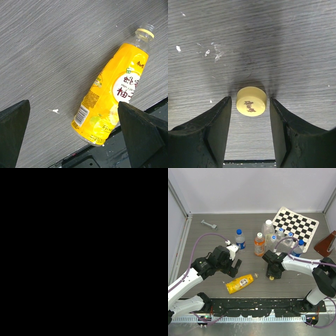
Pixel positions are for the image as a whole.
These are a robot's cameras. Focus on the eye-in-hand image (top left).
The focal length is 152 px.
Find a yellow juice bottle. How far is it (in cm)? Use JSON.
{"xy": [113, 94], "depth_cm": 24.1}
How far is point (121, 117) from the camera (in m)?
0.138
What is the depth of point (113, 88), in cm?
24.1
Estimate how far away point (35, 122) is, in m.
0.307
